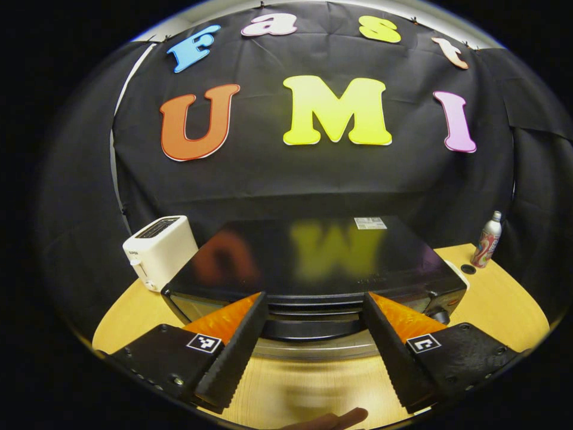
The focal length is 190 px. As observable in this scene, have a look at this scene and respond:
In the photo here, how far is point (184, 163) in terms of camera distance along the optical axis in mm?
545

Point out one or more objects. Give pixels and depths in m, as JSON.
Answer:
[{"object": "small dark round cap", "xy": [468, 269], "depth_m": 0.312}, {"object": "dark handle", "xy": [312, 328], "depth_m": 0.134}, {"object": "electric oven", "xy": [309, 269], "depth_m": 0.178}]

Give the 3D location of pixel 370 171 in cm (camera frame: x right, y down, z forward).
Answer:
(24.8, -15.0, 51.6)

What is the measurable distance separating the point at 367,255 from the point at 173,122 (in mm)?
718

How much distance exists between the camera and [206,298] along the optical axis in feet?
0.483

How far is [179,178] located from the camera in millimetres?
558

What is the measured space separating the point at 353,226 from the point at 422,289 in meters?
0.148

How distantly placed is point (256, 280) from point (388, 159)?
537 mm

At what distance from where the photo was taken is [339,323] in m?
0.134

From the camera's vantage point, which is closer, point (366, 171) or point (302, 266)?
point (302, 266)

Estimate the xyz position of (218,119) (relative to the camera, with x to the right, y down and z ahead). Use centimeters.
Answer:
(-22.7, -33.6, 50.8)

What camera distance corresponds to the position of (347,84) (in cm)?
45.5

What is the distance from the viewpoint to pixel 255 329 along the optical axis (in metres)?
0.105

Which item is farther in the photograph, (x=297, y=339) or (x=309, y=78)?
(x=309, y=78)

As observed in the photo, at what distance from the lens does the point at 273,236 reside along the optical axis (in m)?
0.253

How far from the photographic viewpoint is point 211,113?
50.2 cm

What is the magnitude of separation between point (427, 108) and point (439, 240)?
0.553 meters

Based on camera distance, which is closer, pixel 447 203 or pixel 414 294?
pixel 414 294
